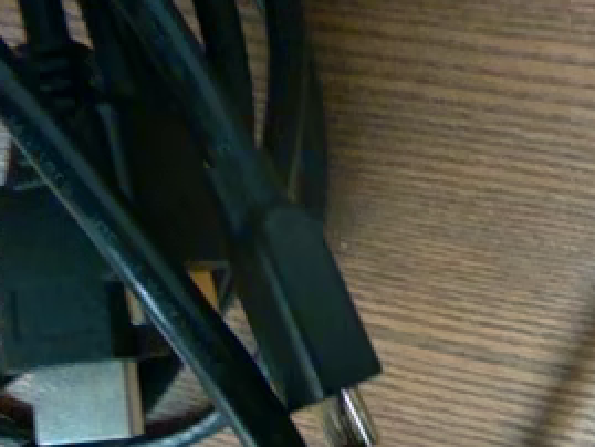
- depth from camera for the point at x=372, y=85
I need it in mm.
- The camera is separated from the point at x=372, y=85 by 125 mm.
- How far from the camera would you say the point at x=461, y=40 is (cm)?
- The point at x=461, y=40 has a depth from the camera of 11.9 cm.
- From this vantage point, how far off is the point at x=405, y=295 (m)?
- The point at x=405, y=295 appears at a camera distance of 0.132 m.
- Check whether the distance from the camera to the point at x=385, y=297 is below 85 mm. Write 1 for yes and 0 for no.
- 0
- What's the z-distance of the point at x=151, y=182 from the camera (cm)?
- Relative to the camera, the point at x=151, y=182 sits at a depth of 9.0 cm.
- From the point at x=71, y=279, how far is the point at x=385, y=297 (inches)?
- Going straight from the point at x=71, y=279 to the point at x=385, y=297 covers 2.4 in.
